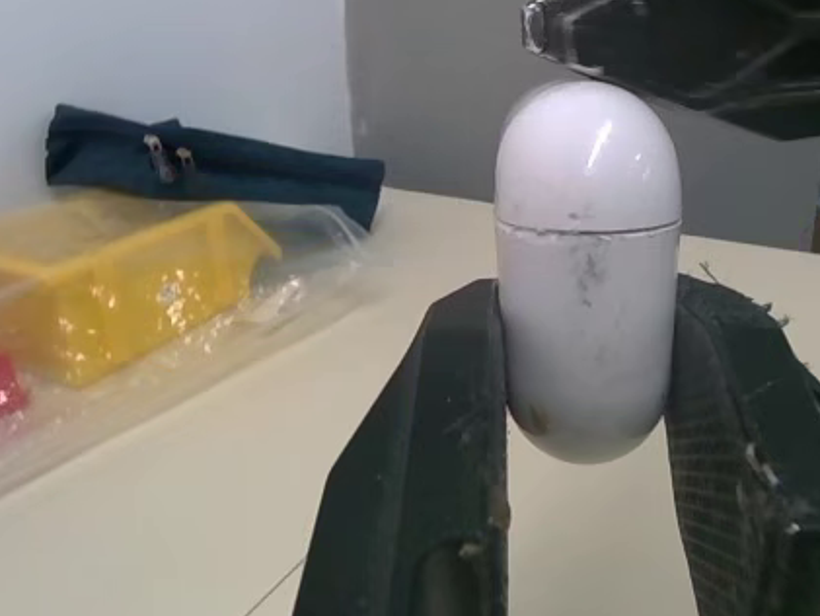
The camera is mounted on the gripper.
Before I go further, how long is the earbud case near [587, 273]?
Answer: 42mm, roughly.
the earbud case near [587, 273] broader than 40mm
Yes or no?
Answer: No
